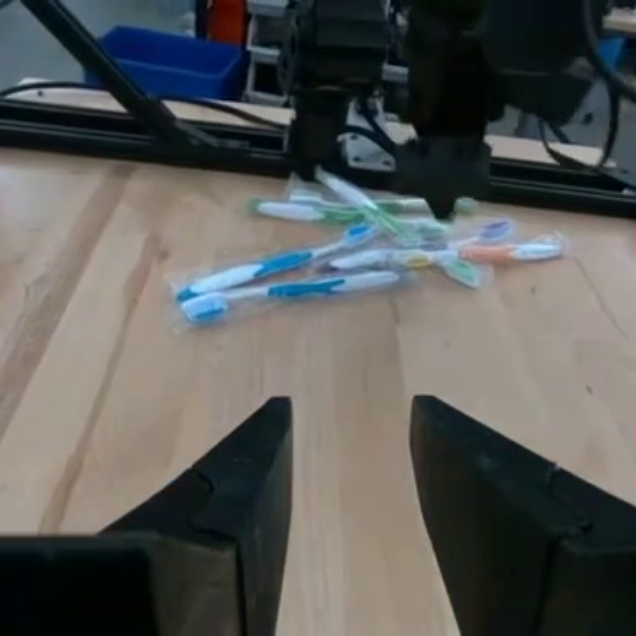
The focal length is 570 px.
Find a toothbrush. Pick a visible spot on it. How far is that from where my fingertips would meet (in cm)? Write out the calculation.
Where the fingertips would meet: pixel (349, 417), depth ≈ 10.9 cm
Toothbrush: pixel (207, 308), depth ≈ 40.7 cm
Ahead = object depth - fingertip depth = 40.7 - 10.9 = 29.8 cm
Right of the fingertips ≈ -7.2 cm
Down from the fingertips ≈ -2.7 cm
Total distance = √(ahead² + right² + down²) = √(29.8² + (-7.2)² + (-2.7)²) = 30.8 cm
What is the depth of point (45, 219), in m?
0.472
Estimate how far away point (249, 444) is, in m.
0.081
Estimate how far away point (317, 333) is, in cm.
40.5
